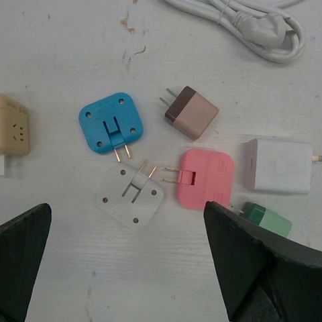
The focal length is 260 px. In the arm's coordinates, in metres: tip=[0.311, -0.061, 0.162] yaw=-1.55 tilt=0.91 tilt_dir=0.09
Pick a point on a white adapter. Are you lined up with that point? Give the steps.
White adapter: at (125, 201)
Spot straight below the gripper: (143, 194)
Offset right in the picture ≈ -0.020 m
Offset up in the picture ≈ -0.008 m
Picture right, in the arm's axes = (cos(yaw), sin(yaw)) = (cos(-1.55), sin(-1.55)) = (0.021, -1.000)
Picture up, in the arm's axes = (-sin(yaw), cos(yaw)) = (1.000, 0.021)
Move = offset right × picture right + offset up × picture up = -0.020 × (0.021, -1.000) + (-0.008) × (1.000, 0.021) = (-0.008, 0.020) m
New position = tip + move = (0.311, -0.061) + (-0.008, 0.020) = (0.303, -0.041) m
Distance to move = √((-0.008)² + 0.020²) = 0.022 m
Lined up (within 0.02 m)? 0.022 ≥ 0.02, so no
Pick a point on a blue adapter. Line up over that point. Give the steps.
Blue adapter: at (109, 124)
Spot straight below the gripper: (143, 194)
Offset right in the picture ≈ -0.037 m
Offset up in the picture ≈ 0.076 m
Picture right, in the arm's axes = (cos(yaw), sin(yaw)) = (cos(-1.55), sin(-1.55)) = (0.021, -1.000)
Picture up, in the arm's axes = (-sin(yaw), cos(yaw)) = (1.000, 0.021)
Move = offset right × picture right + offset up × picture up = -0.037 × (0.021, -1.000) + 0.076 × (1.000, 0.021) = (0.075, 0.039) m
New position = tip + move = (0.311, -0.061) + (0.075, 0.039) = (0.386, -0.022) m
Distance to move = √(0.075² + 0.039²) = 0.085 m
Already lined up (within 0.02 m)? 0.085 ≥ 0.02, so no
